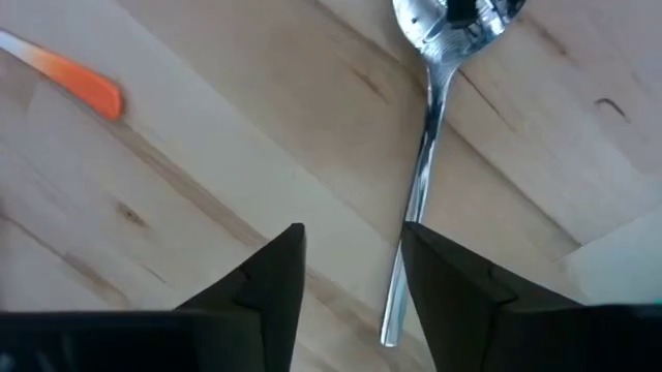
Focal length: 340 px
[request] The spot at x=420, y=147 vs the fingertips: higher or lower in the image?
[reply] higher
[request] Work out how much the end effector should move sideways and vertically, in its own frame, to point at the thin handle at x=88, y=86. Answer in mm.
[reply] left: 118 millimetres, then up: 45 millimetres
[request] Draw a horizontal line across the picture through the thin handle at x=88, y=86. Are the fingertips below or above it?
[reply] below
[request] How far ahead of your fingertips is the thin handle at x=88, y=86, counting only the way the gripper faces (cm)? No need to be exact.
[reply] 6 centimetres
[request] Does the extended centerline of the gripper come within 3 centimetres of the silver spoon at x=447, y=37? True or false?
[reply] false
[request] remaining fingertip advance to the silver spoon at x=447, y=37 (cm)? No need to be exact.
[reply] 2 centimetres
